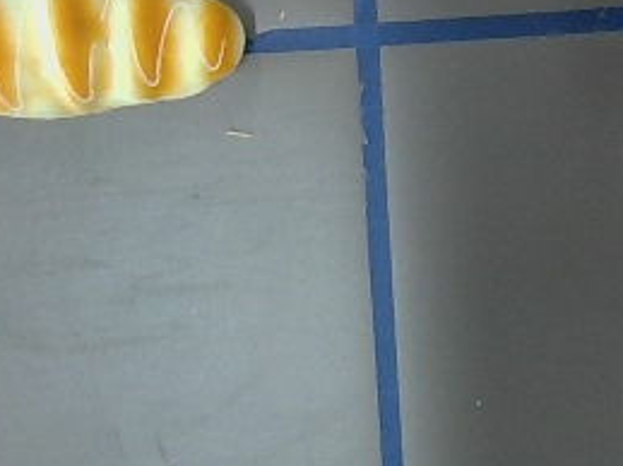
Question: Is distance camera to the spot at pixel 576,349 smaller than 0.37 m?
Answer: No.

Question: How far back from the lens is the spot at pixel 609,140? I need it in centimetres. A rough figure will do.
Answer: The spot at pixel 609,140 sits about 46 cm away.

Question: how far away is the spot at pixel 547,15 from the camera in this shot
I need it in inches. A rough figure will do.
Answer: Somewhere near 18 in.

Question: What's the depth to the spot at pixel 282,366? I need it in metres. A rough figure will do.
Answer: That's 0.50 m.

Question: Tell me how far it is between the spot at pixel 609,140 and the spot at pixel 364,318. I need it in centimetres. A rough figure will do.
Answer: Somewhere around 13 cm.

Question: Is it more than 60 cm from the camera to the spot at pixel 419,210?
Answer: No.

